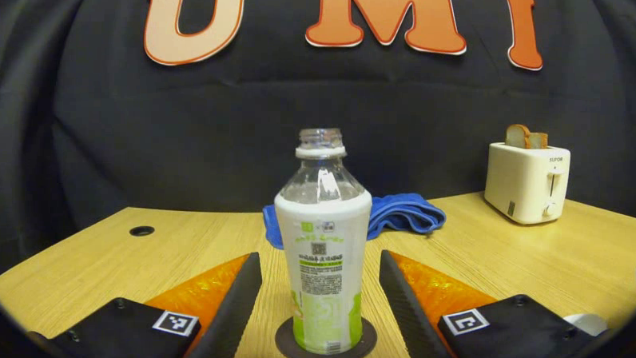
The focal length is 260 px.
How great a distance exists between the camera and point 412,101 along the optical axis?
453 millimetres

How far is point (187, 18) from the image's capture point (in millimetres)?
380

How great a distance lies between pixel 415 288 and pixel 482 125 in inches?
20.80

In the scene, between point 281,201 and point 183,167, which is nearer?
point 281,201

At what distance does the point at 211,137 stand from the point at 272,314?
37.3 cm

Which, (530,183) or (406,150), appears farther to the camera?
(406,150)

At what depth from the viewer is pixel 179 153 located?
1.522 feet

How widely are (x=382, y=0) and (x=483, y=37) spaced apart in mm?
263

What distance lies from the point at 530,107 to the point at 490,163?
0.222 meters

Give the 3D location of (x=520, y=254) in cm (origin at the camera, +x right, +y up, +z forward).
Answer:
(28.8, -13.7, 26.7)

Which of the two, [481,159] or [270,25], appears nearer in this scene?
[270,25]

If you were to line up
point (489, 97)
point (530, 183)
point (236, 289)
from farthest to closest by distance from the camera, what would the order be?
point (489, 97) → point (530, 183) → point (236, 289)

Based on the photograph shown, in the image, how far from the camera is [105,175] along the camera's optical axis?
0.468m

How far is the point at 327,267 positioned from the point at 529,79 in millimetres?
702

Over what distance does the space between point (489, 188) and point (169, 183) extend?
712 mm

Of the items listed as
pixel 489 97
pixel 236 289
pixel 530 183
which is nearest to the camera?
pixel 236 289

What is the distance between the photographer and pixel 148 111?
16.93 inches

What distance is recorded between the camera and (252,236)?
0.416 m

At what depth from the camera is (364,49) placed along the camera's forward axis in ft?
1.338

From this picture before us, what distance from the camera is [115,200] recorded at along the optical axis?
1.621 feet

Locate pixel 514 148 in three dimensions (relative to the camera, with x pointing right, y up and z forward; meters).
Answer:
(0.378, 0.052, 0.381)

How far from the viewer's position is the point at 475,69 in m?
0.435

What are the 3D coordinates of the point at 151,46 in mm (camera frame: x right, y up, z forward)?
(-363, 307, 391)
